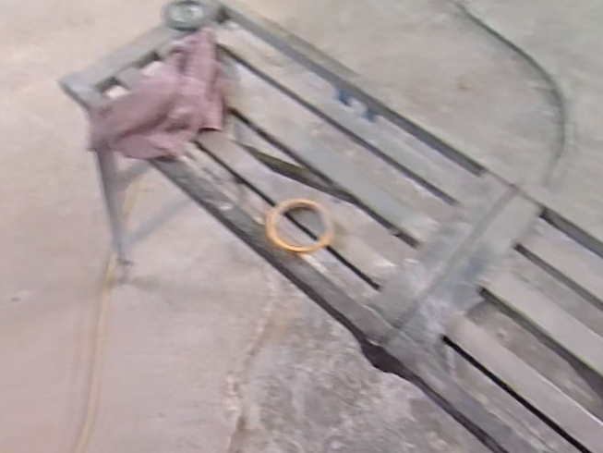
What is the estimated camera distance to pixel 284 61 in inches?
37.87

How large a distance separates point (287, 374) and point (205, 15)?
0.88 metres

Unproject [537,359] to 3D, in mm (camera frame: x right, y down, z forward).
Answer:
(546, 306, 1219)

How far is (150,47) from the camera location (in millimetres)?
953

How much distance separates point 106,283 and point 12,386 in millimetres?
331

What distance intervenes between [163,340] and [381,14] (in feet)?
4.41

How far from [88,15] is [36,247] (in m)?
0.99

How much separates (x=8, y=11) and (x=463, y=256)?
1965 millimetres

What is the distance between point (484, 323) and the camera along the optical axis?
138.8cm

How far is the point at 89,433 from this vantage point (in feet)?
4.14

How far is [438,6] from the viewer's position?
1.90m

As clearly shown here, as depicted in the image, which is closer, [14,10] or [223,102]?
[223,102]

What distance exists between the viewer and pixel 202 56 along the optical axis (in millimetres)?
902

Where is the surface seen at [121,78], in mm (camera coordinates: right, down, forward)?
(-319, -262, 933)

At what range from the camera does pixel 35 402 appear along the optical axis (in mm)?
1291

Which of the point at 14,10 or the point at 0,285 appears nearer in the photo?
the point at 0,285

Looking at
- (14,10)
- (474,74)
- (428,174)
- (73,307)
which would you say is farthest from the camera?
(14,10)

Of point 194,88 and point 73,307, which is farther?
point 73,307

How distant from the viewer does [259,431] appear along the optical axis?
1.29m

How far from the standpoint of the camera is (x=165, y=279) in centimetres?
142.3

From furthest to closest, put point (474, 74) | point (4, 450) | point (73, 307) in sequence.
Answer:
point (474, 74), point (73, 307), point (4, 450)

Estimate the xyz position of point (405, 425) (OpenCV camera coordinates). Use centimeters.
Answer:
(25.8, 49.1, 130.2)

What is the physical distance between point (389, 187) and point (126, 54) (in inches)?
21.07
